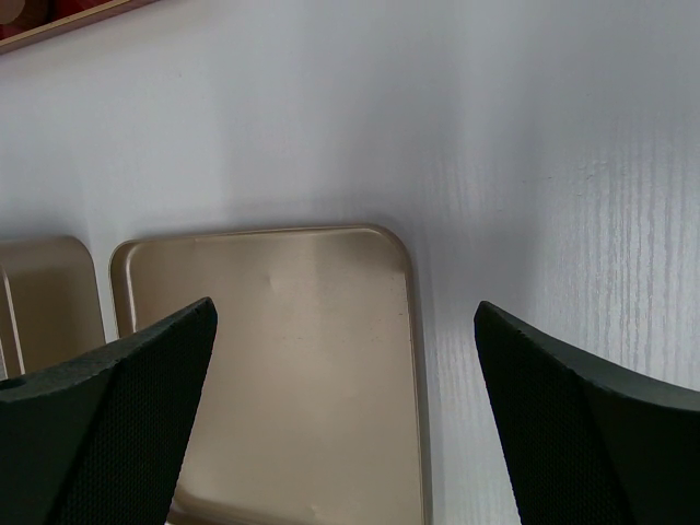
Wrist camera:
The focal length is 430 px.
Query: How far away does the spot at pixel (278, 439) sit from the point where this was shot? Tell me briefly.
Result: About 248 millimetres from the camera.
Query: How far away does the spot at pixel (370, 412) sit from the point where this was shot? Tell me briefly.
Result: About 224 millimetres from the camera.
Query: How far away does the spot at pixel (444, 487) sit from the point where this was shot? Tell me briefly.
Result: About 216 millimetres from the camera.
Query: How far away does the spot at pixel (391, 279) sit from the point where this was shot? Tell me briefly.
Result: About 209 millimetres from the camera.
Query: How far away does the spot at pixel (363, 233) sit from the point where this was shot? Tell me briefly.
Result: About 210 millimetres from the camera.
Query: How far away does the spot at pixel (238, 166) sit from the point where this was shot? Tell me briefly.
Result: About 230 millimetres from the camera.
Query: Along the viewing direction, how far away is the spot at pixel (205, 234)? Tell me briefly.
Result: Around 241 millimetres.
